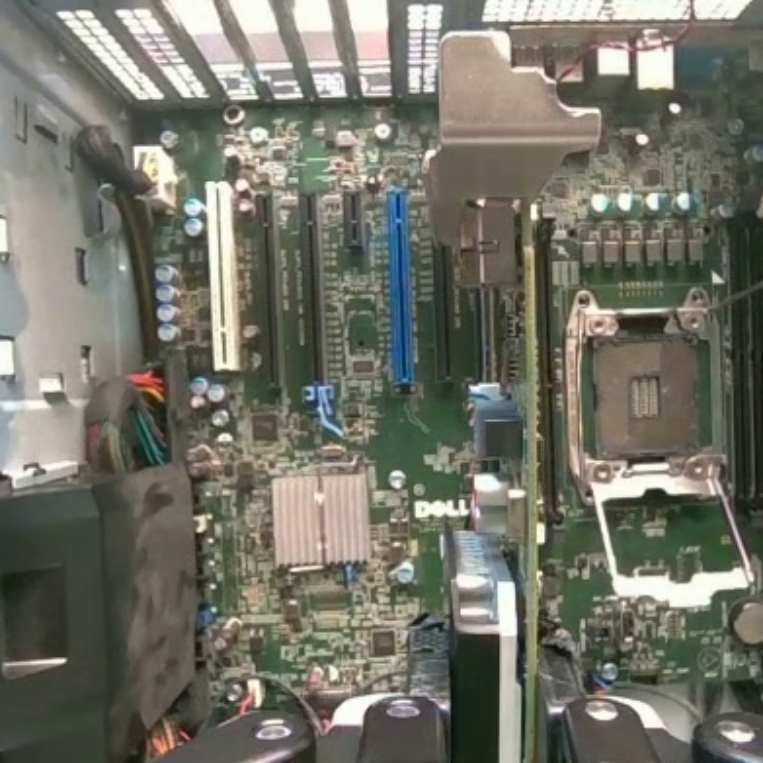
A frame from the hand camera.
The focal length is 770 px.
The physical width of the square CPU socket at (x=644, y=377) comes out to 5.0 cm.
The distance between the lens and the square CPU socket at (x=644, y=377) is 37.2 cm.
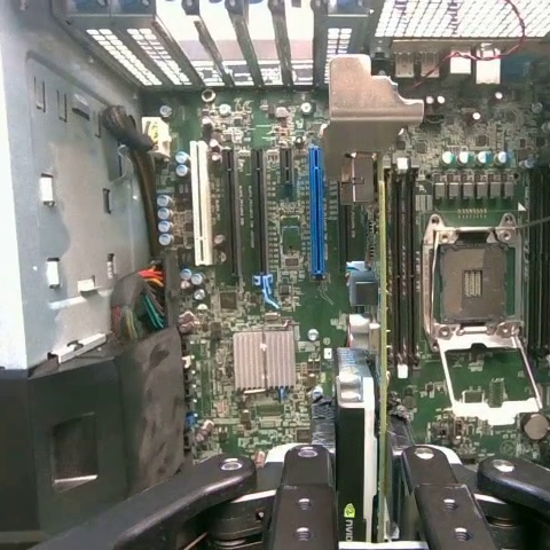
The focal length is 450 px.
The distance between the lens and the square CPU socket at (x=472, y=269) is 33.9 cm.
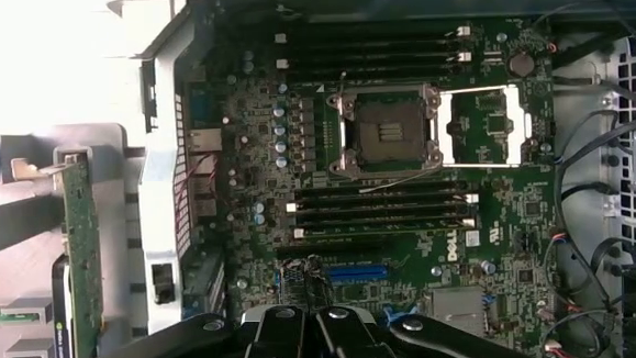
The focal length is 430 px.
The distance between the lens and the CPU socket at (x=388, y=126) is 35.9 cm.
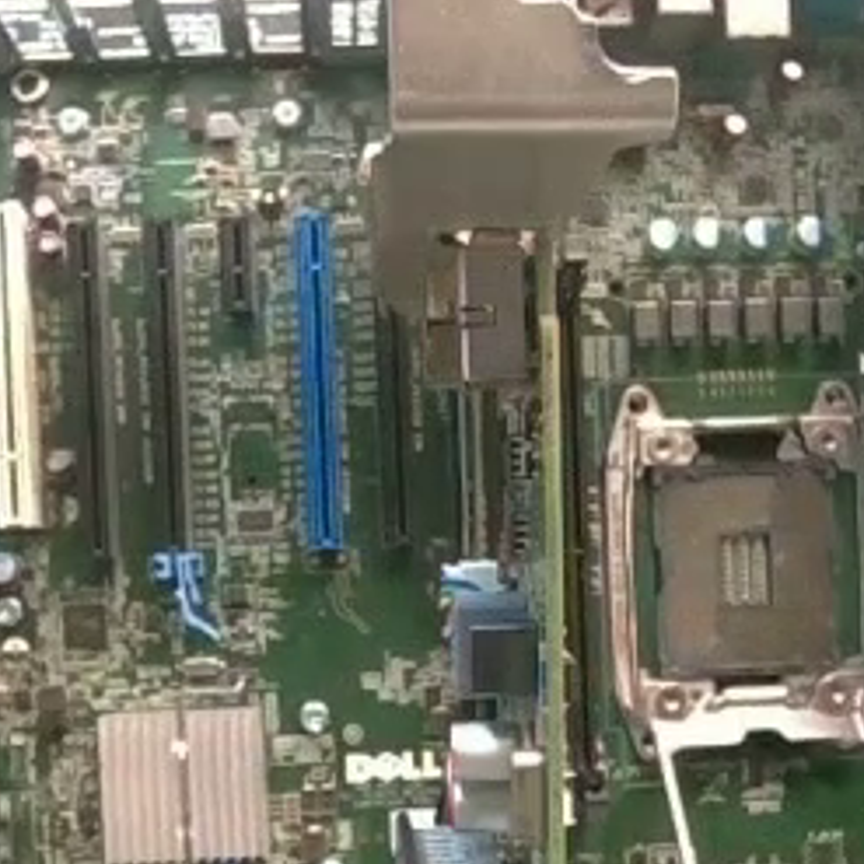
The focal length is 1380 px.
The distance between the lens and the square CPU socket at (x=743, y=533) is 38.4 cm.
